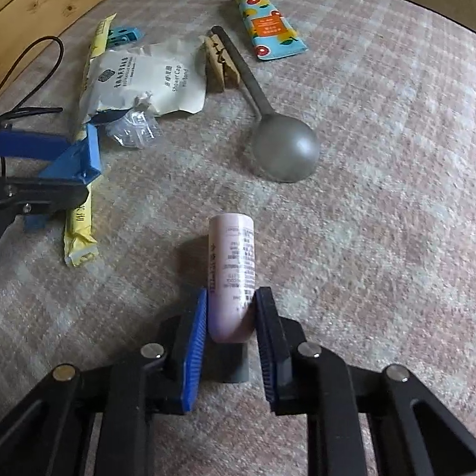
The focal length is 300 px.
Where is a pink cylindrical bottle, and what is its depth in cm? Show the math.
Pixel: (232, 267)
Edges: (230, 343), (233, 212)
Apparent span = √((233 − 230)² + (343 − 212)²) = 131 px
Actual span ≈ 5.4 cm
Depth = focal length × actual span ÷ apparent span = 300 × 5.4 ÷ 131 = 12.4 cm
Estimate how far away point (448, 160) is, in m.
0.134
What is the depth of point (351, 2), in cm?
20.7
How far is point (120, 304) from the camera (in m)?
0.139
